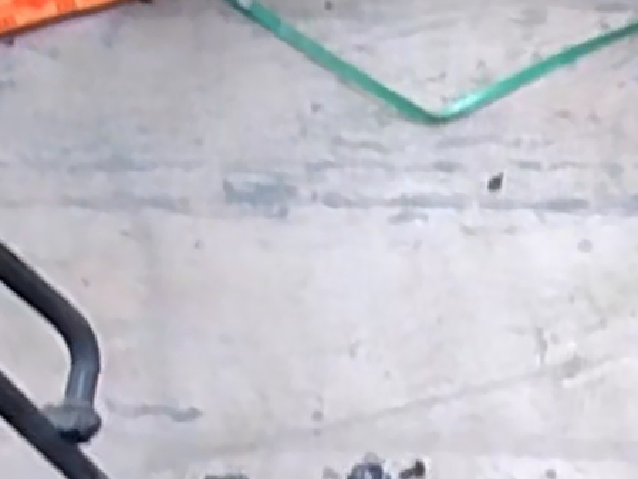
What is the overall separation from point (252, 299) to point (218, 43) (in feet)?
1.256

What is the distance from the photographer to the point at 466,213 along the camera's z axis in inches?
48.58

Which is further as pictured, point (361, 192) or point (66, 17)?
point (66, 17)

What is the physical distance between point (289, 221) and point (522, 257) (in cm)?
26.1

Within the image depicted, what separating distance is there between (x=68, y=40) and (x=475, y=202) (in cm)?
59.1

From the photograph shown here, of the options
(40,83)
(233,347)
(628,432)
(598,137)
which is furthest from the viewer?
(40,83)

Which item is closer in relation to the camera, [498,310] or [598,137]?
[498,310]

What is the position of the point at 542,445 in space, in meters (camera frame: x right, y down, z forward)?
(0.208, 0.192, 1.060)

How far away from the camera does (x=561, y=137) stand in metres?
1.291

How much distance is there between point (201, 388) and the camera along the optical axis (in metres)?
1.126

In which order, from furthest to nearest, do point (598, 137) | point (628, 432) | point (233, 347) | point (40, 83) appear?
point (40, 83) > point (598, 137) > point (233, 347) > point (628, 432)

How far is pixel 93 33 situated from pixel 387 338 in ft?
2.011

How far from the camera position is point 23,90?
56.03 inches

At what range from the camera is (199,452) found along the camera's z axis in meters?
1.076

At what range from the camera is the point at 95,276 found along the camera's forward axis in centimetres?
123.2

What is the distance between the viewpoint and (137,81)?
139.4cm

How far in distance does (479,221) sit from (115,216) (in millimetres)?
405

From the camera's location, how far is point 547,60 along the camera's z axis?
54.13 inches

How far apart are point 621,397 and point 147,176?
1.924ft

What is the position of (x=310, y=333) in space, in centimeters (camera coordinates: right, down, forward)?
(-0.8, 9.5, 116.0)

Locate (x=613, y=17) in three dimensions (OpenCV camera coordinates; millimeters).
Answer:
(377, -284, 1419)

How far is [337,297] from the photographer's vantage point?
118.1cm

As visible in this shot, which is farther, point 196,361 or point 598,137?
point 598,137
